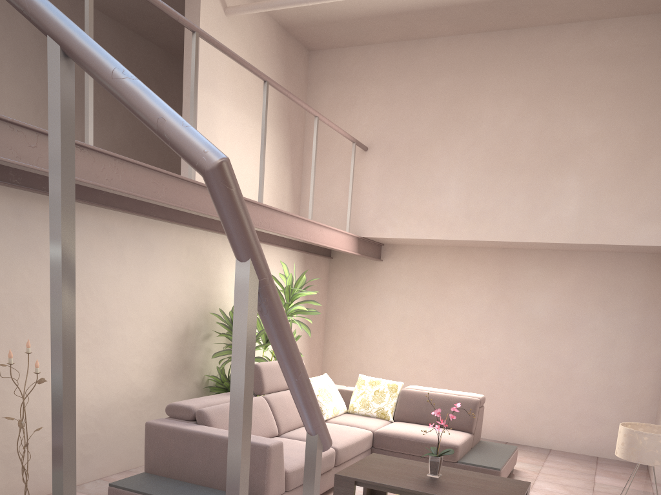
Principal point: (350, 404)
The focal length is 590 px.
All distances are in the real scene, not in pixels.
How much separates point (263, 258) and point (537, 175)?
5.58 metres

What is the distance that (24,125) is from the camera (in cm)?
283

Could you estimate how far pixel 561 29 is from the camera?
5.58 metres

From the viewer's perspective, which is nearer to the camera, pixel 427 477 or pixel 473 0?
pixel 427 477

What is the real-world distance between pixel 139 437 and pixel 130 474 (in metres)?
0.33

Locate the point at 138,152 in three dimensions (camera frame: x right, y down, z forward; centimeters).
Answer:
(-245, -291, 678)

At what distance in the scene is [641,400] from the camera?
6321mm

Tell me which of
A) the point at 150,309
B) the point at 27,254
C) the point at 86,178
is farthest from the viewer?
the point at 150,309

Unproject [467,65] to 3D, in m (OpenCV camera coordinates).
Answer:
(1.19, -3.45, 5.97)

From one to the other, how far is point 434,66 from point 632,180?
236 cm

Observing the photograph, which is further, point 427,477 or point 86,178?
point 427,477

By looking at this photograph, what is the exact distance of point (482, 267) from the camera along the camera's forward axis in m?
6.82

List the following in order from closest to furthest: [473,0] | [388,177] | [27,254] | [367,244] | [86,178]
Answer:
1. [86,178]
2. [27,254]
3. [473,0]
4. [388,177]
5. [367,244]

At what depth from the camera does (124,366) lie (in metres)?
4.62

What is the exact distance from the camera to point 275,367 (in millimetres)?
4970

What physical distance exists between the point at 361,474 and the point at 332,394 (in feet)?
5.76

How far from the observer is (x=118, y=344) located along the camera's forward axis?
4.53 m

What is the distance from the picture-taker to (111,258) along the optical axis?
436 centimetres

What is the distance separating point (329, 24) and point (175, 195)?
3.37 meters

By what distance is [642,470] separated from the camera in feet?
20.0

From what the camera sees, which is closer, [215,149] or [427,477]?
[215,149]

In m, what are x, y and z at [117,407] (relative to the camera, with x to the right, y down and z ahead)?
(-1.84, 0.03, 4.62)

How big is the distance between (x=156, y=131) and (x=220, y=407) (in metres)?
3.37
